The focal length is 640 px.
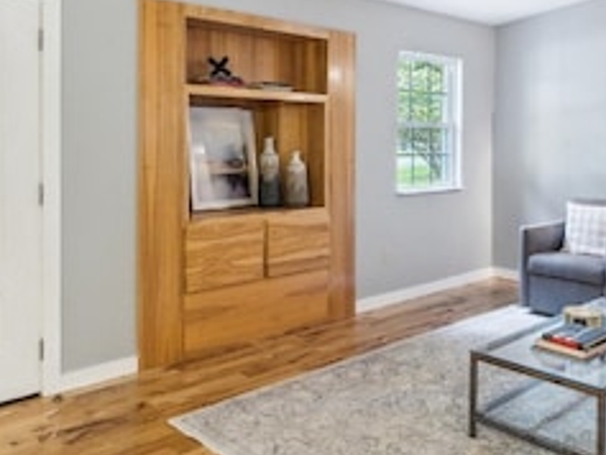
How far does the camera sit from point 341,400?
11.0ft

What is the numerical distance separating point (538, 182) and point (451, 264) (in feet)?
3.57

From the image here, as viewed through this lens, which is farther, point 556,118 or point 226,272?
point 556,118

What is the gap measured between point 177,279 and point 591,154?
3.61 metres

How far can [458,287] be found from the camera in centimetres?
572

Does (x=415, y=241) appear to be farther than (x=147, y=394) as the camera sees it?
Yes

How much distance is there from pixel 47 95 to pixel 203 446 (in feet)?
6.08

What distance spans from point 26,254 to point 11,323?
13.4 inches

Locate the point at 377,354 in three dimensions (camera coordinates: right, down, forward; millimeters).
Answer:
(464, 739, 4010)

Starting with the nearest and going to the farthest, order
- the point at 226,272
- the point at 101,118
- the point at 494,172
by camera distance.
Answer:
1. the point at 101,118
2. the point at 226,272
3. the point at 494,172

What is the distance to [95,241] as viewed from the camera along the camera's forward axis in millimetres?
3537

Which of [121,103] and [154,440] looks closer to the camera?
[154,440]

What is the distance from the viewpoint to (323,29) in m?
4.41

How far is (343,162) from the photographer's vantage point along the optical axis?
185 inches

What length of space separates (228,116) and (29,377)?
1999 mm

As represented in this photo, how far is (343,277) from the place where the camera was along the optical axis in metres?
4.80

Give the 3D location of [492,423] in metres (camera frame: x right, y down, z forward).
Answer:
(0.84, 0.83, 2.90)

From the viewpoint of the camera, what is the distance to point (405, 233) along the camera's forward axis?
530cm

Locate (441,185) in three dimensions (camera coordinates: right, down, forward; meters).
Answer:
(1.26, -0.41, 5.70)

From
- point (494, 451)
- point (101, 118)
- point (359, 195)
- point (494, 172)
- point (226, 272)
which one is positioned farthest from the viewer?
point (494, 172)

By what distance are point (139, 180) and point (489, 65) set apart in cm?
375

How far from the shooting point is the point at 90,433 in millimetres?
3060

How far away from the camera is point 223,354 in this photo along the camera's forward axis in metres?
4.06
